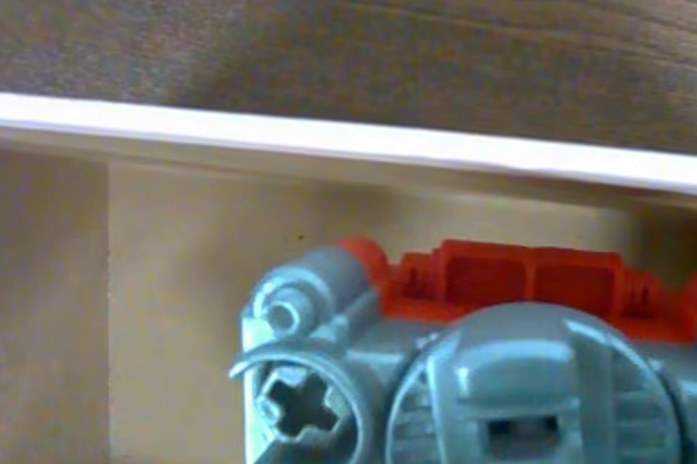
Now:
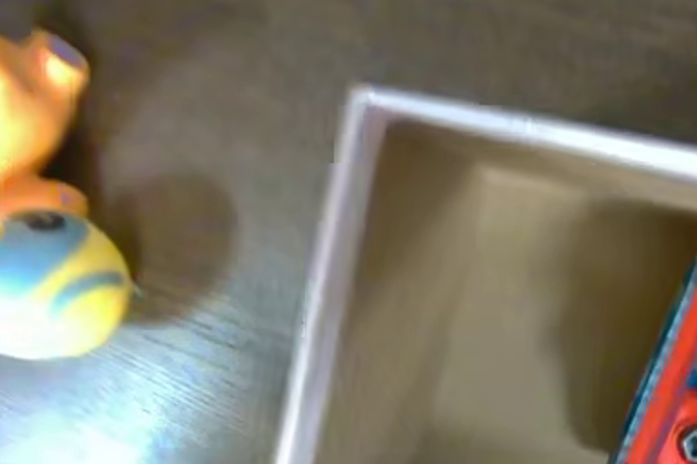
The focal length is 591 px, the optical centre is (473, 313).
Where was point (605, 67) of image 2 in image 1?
[231, 14]
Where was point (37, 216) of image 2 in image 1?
out of view
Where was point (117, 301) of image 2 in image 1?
out of view
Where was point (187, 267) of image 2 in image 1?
out of view
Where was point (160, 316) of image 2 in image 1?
out of view
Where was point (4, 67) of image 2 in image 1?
out of view
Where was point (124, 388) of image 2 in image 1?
out of view
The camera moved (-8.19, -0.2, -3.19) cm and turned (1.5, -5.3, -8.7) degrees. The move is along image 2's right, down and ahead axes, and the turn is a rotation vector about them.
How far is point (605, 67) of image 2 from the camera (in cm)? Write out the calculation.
Same point in image 1: (231, 14)
Lens distortion: small
With the camera's turn undone = (231, 14) rotated by (-1.5, 5.3, 8.7) degrees = (339, 14)
Shift in x = 339 - 605 = -266 px
Pixels from centre = 339 - 473 = -134 px
Depth = (focal length * move right - pixels from centre * move ahead) / shift = (591 * (-8.19) - (-134) * (-3.19)) / (-266) = (-4840.29 - 427.46) / (-266) = -5267.75 / (-266) = 19.8 cm
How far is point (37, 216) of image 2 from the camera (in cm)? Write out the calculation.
Same point in image 1: out of view, so can't triangulate
Depth by eye: about 21.5 cm
